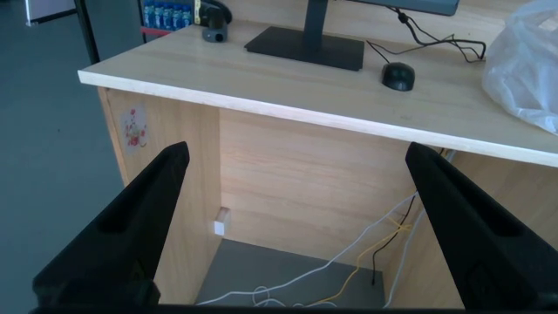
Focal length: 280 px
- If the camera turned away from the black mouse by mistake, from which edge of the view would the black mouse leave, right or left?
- Right
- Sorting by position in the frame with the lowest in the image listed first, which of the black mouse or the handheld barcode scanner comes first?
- The black mouse
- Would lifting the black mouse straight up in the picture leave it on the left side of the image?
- No
